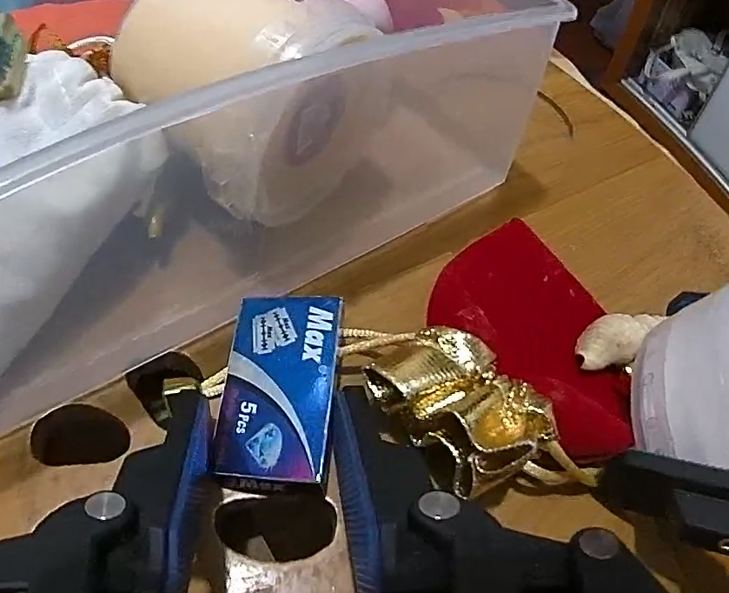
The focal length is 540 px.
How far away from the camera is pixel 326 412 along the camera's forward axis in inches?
4.62

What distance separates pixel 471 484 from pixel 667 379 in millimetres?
56

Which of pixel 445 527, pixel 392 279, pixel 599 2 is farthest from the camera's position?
pixel 599 2

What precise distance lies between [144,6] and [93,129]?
79 millimetres

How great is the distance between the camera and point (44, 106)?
0.411 feet

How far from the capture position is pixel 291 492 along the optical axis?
0.116m

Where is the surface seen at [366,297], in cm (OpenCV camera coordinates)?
(0.1, 0.0, 15.8)

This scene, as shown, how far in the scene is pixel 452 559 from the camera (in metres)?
0.072

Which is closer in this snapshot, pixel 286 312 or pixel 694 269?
pixel 286 312

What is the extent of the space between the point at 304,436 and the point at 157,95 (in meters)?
0.099

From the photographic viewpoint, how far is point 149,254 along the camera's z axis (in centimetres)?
10.3

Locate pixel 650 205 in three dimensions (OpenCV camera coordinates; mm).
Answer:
(128, -38, 210)

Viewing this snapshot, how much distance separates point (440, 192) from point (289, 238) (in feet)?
0.192

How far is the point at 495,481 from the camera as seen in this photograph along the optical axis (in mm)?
111

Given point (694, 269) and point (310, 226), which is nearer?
point (310, 226)

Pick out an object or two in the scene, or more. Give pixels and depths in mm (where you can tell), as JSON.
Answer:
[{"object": "wooden tabletop", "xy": [606, 195], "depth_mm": 209}, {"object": "small blue box", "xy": [281, 395], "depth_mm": 119}, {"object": "clear bin", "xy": [67, 195]}]

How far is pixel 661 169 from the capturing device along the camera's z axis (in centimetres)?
23.1

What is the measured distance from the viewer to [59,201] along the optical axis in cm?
7.6
